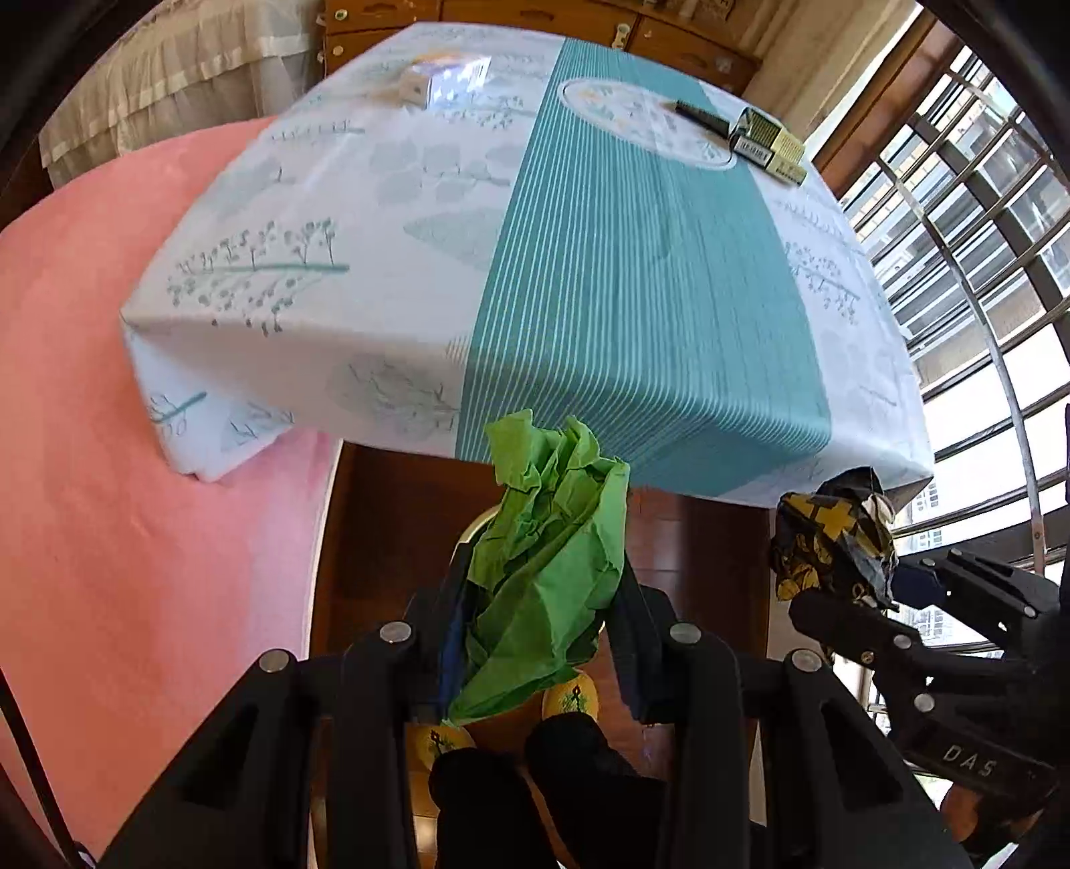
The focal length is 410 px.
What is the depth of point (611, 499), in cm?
9.8
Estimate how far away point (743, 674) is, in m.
0.07
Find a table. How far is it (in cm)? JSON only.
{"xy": [602, 281], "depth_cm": 21.2}
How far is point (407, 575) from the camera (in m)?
0.75
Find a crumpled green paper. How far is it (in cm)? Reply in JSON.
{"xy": [549, 562], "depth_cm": 8.7}
